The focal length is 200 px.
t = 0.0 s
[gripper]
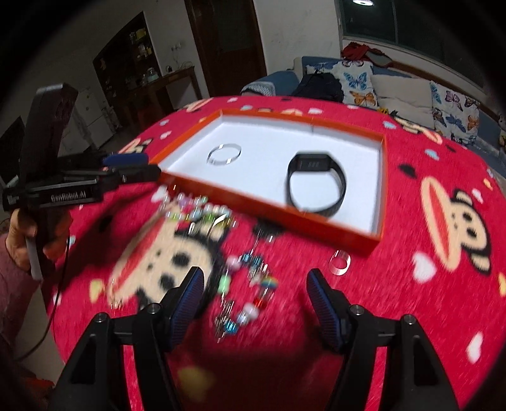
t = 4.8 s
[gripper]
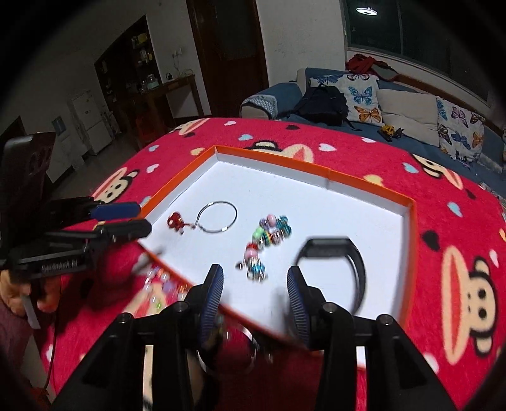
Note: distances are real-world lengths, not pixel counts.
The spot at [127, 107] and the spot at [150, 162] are 231.3 centimetres apart.
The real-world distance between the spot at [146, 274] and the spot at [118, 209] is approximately 7.9 centimetres.
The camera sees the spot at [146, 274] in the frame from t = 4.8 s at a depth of 19.0 centimetres.
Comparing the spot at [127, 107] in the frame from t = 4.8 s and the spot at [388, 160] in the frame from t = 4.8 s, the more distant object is the spot at [127, 107] in the frame from t = 4.8 s.
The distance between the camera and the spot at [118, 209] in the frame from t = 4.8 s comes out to 17.6 centimetres.
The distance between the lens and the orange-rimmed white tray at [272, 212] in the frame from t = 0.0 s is 17.3 centimetres.
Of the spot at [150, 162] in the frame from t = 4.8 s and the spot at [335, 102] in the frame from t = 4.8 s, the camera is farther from the spot at [335, 102] in the frame from t = 4.8 s.
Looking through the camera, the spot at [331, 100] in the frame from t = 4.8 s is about 110.1 centimetres away.
